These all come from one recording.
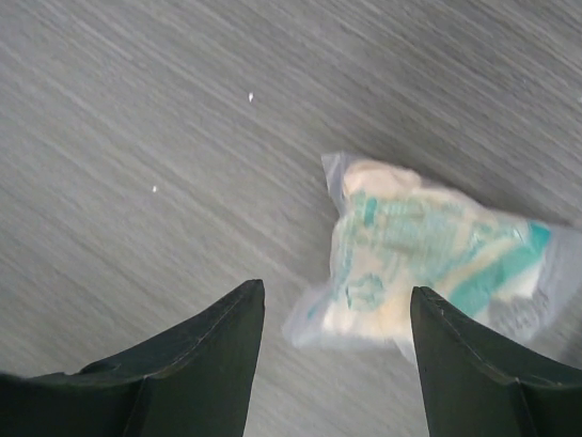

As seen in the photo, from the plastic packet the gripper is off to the left.
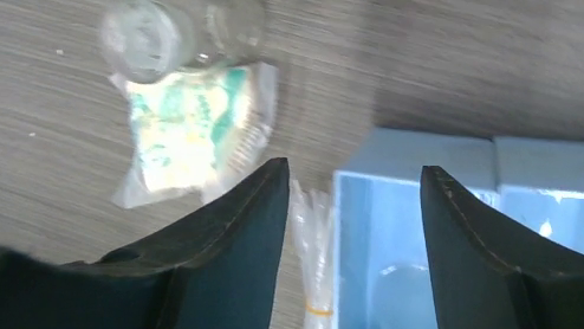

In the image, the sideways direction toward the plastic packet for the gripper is left.
